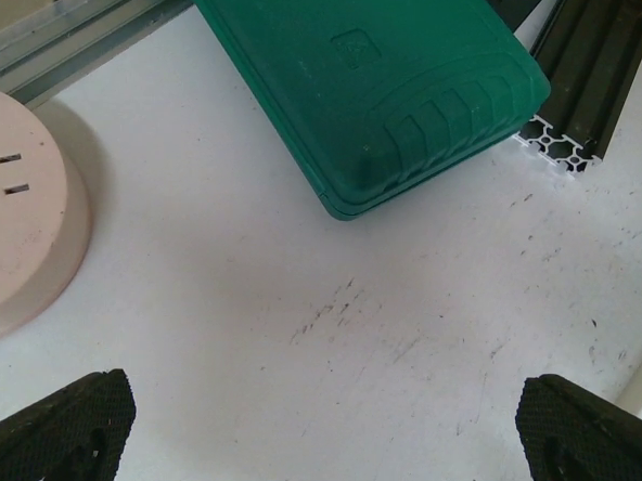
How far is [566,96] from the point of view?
23.5 cm

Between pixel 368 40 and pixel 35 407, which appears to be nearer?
pixel 35 407

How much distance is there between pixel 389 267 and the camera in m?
0.203

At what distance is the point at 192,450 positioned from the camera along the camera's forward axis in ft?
0.531

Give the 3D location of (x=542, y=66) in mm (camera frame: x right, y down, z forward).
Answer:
(127, -100, 240)

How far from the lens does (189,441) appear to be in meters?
0.163

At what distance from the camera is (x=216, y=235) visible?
0.190 m

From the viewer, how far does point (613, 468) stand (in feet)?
0.210

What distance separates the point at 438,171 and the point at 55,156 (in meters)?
0.160

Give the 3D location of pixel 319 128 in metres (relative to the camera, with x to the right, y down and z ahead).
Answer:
(-0.001, -0.045, 0.170)

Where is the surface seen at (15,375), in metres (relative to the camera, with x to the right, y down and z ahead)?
(-0.115, 0.051, 0.158)

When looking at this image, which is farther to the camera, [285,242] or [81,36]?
[81,36]

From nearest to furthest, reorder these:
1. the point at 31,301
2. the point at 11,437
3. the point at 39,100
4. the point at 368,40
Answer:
the point at 11,437 → the point at 31,301 → the point at 368,40 → the point at 39,100

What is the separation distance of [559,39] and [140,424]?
299mm

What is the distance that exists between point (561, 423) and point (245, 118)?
0.184m

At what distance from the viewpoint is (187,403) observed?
0.547 ft

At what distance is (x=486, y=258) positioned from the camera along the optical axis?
0.216 m

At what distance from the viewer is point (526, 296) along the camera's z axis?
0.214 m

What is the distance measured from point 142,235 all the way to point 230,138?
0.205ft

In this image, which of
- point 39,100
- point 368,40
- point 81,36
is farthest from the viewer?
point 81,36

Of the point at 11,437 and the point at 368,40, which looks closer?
the point at 11,437

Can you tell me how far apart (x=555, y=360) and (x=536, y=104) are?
0.411ft

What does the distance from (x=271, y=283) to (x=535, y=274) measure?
13.8 cm
